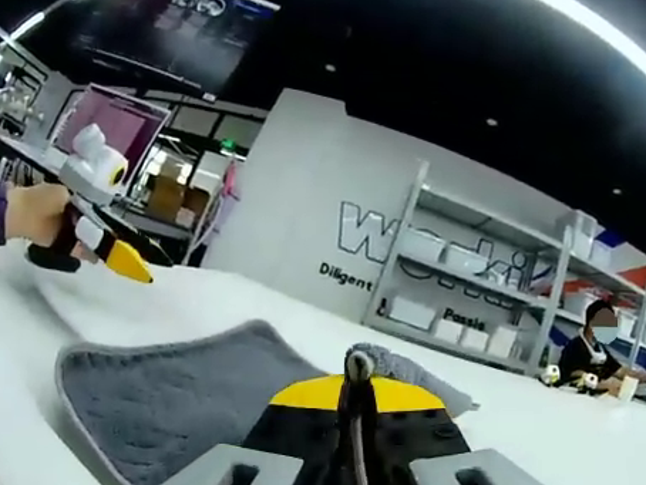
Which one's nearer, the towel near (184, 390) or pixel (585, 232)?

towel near (184, 390)

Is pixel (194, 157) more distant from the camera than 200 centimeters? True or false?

True

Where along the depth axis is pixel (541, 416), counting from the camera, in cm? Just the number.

45.5

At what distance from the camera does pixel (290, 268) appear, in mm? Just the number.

2859

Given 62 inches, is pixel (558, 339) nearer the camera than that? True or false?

False

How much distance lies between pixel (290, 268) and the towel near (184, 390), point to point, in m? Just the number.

2.658

